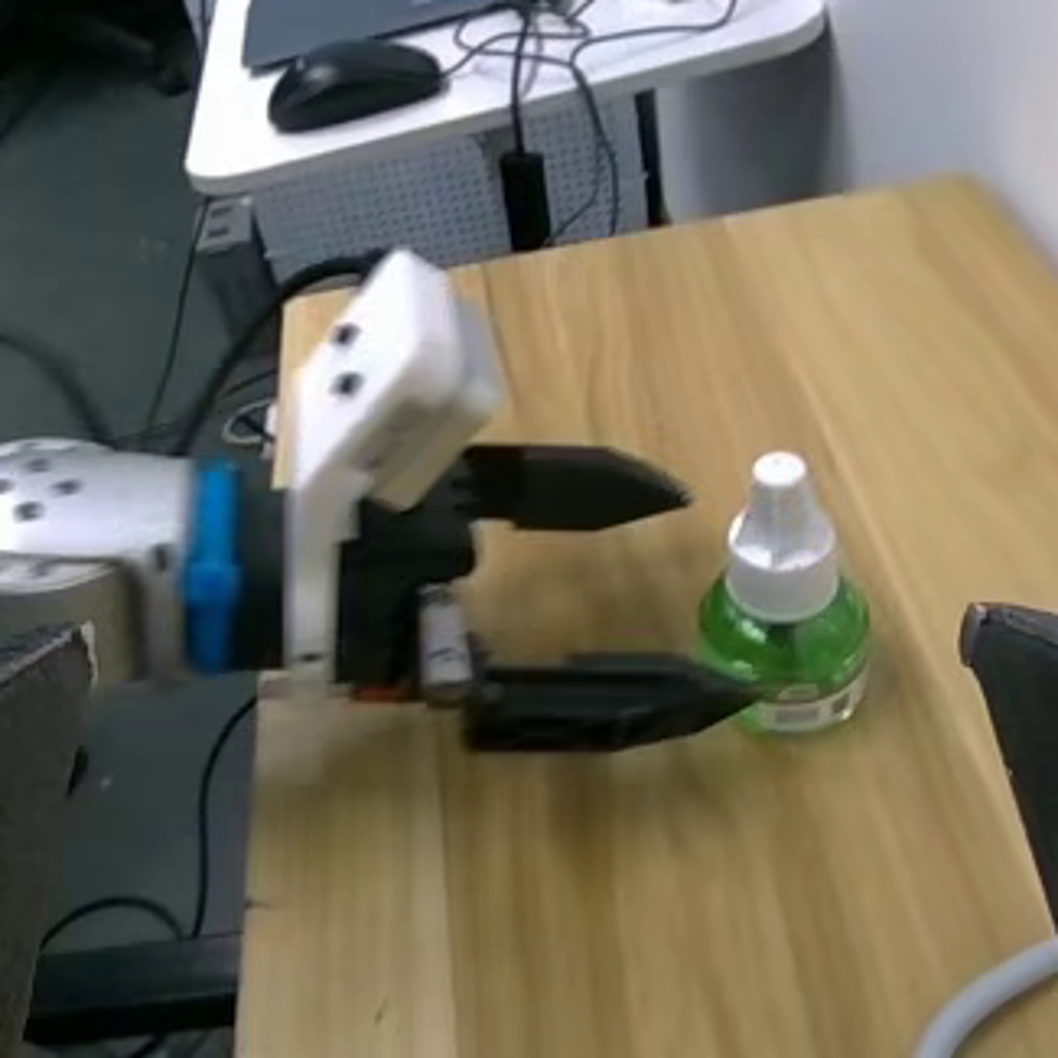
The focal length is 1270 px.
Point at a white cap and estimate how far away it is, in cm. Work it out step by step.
Position in the image: (786, 542)
Edge pixels: (782, 454), (782, 623)
Size in the image = 623 - 454 = 169 px
Real size ≈ 4.3 cm
Distance = focal length · real size / size in the image = 1270 · 4.3 / 169 = 32.3 cm
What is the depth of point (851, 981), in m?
0.282
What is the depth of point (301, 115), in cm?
75.2
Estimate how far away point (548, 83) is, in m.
0.724
